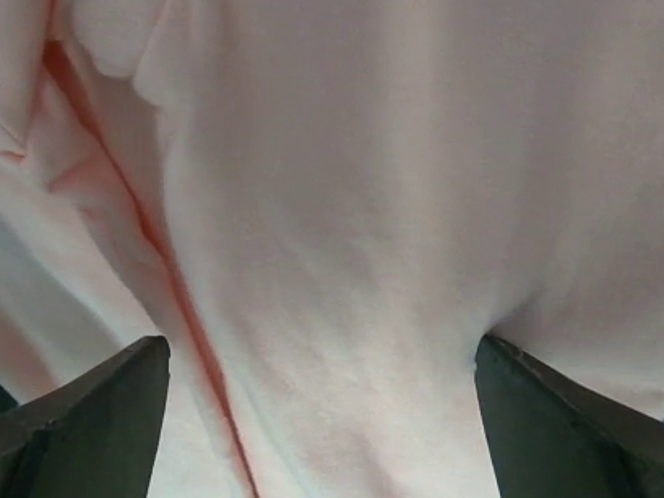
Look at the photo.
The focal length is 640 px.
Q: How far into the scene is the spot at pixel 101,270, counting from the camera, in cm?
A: 15.6
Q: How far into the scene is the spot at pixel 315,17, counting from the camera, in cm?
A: 11.4
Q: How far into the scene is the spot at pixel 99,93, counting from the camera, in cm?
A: 13.6
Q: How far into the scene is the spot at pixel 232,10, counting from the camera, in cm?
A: 11.7
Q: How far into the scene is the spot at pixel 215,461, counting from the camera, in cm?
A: 20.0
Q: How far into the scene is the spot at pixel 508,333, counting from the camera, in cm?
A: 14.2
